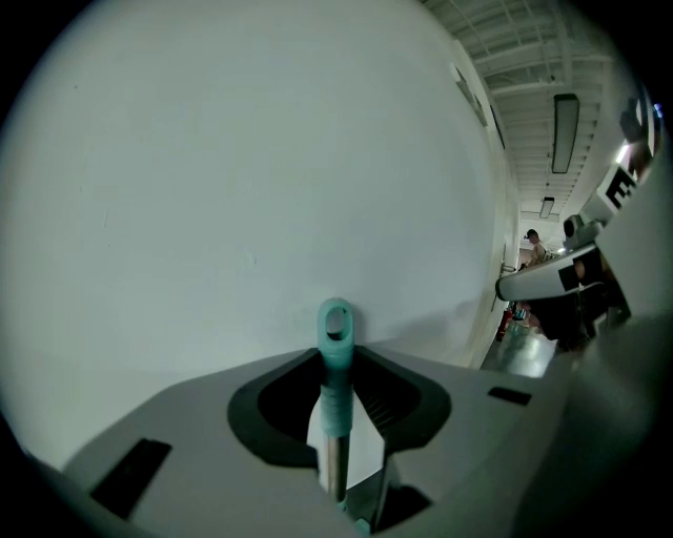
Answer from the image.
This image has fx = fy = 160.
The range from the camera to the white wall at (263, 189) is 2.6in.
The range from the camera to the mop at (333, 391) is 3.8in.
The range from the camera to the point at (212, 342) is 2.5in.
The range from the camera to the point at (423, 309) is 6.1in.
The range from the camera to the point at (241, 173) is 2.4in.
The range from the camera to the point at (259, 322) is 3.0in.
